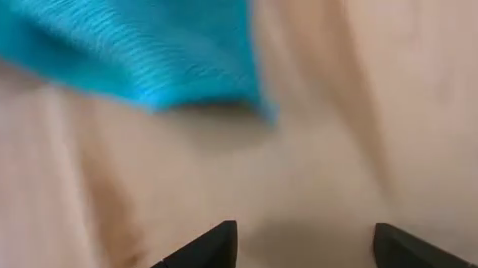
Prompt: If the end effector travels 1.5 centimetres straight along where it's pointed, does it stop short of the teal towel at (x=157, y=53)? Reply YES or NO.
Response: YES.

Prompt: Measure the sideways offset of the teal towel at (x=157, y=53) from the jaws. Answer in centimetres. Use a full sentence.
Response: Lining my fingers up with the teal towel at (x=157, y=53) takes a sideways move of 5.5 centimetres left.

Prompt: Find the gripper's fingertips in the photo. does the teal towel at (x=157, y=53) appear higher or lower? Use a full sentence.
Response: In the photo, the teal towel at (x=157, y=53) appears higher than the gripper's fingertips.

